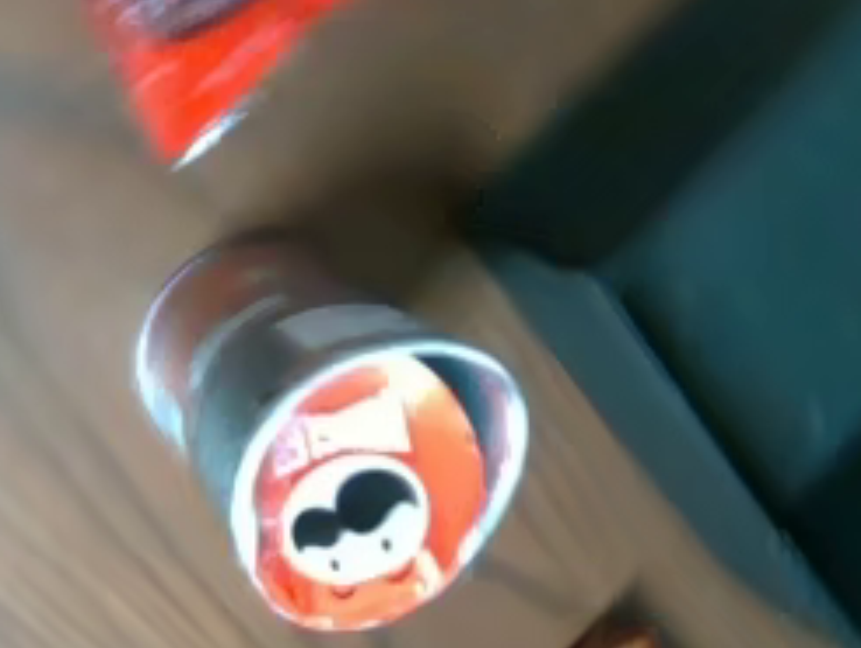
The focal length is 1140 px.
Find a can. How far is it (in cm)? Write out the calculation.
Position in the image: (344, 418)
Edge pixels: (240, 558), (390, 305)
Size in pixels = sqrt((390 - 240)**2 + (558 - 305)**2) = 294 px
Actual size ~ 7.0 cm
Depth = focal length * actual size / size in pixels = 1140 * 7.0 / 294 = 27.1 cm
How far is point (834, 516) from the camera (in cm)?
42.4
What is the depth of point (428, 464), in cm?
27.3
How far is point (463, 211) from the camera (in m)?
0.36
